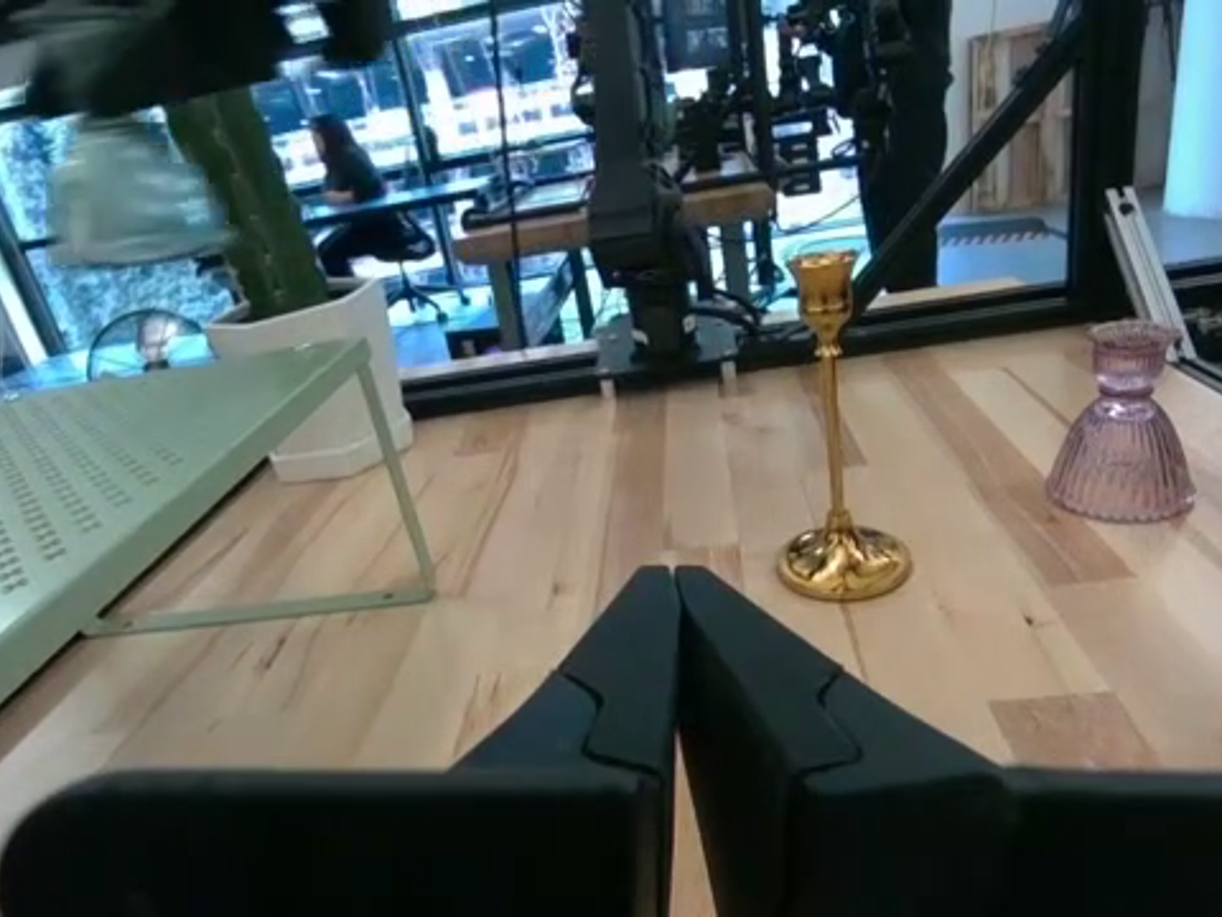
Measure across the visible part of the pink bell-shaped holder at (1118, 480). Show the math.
Actual span ≈ 10.3 cm
Edge pixels: (1121, 322), (1121, 520)
Apparent span = 520 − 322 = 198 px
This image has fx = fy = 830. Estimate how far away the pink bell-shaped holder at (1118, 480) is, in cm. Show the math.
Distance = focal length × actual span / apparent span = 830 × 10.3 / 198 = 43.2 cm
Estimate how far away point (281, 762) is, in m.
0.376
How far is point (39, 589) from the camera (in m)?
0.217
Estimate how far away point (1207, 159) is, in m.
3.433
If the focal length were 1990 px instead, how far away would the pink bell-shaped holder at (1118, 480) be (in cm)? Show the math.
Distance = focal length × actual span / apparent span = 1990 × 10.3 / 198 = 103.5 cm
